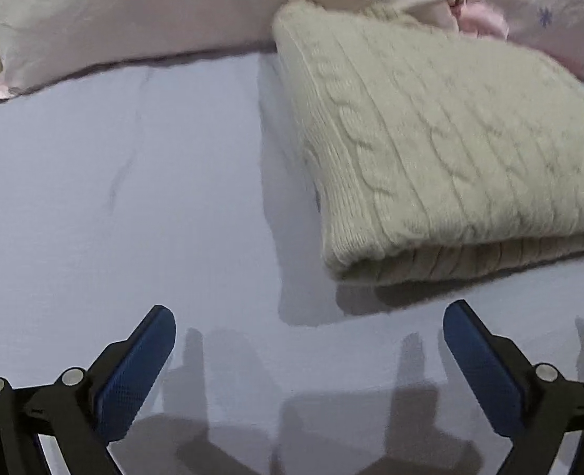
[request] Give me the depth of point (354, 311). [inches] Roughly is fine. Answer in a sentence.
[reply] The depth of point (354, 311) is 5 inches.
[request] From where this photo was taken, how far away is point (318, 366) in inches? Roughly is fine. Answer in a sentence.
[reply] The camera is separated from point (318, 366) by 5 inches.
[request] Point to a lavender bed sheet.
[reply] (100, 197)
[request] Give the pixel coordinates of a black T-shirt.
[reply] This image doesn't seem to have a black T-shirt in it.
